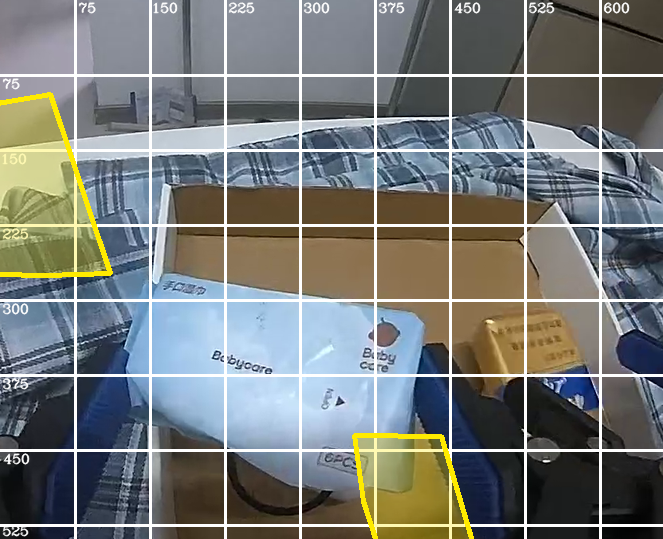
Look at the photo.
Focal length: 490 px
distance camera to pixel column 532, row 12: 860 millimeters.
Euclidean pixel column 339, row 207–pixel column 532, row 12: 882 millimeters.
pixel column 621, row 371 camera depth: 238 millimeters.
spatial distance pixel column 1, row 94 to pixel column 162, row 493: 1763 millimeters.
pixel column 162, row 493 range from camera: 150 millimeters.
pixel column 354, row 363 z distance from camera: 109 millimeters.
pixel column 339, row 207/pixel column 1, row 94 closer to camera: Pixel column 339, row 207.
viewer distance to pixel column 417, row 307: 271 millimeters.
